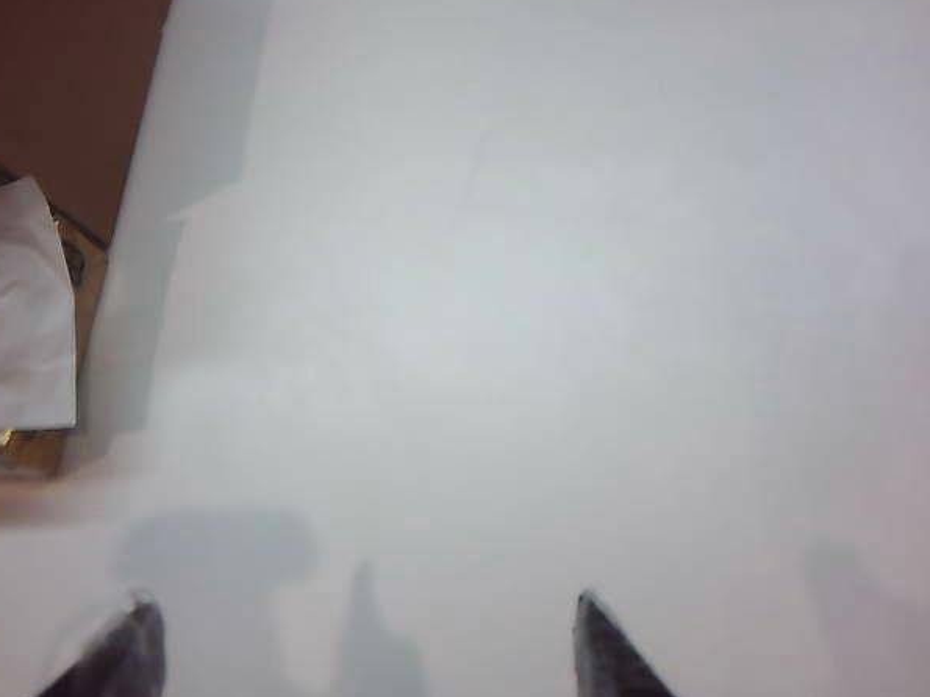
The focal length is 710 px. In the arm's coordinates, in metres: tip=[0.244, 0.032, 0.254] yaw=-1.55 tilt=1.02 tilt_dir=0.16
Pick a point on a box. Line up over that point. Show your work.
Box: at (42, 39)
Going straight down, the gripper lands at: (540, 658)
Error right in the picture ≈ -0.241 m
Error up in the picture ≈ 0.293 m
Picture right, in the arm's axes = (cos(yaw), sin(yaw)) = (cos(-1.55), sin(-1.55)) = (0.021, -1.000)
Picture up, in the arm's axes = (-sin(yaw), cos(yaw)) = (1.000, 0.021)
Move = error right × picture right + error up × picture up = -0.241 × (0.021, -1.000) + 0.293 × (1.000, 0.021) = (0.288, 0.247) m
Target = tip + move = (0.244, 0.032) + (0.288, 0.247) = (0.532, 0.279) m
Distance to move = √(0.288² + 0.247²) = 0.379 m
Already lined up (within 0.02 m)? 0.379 ≥ 0.02, so no
